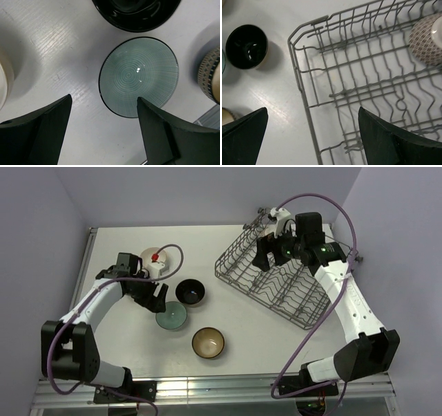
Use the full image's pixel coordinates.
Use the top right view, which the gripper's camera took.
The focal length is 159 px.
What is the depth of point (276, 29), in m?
0.440
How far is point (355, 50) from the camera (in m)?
0.402
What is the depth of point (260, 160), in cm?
41.7
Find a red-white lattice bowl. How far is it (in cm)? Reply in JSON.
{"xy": [427, 38], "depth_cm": 32.7}
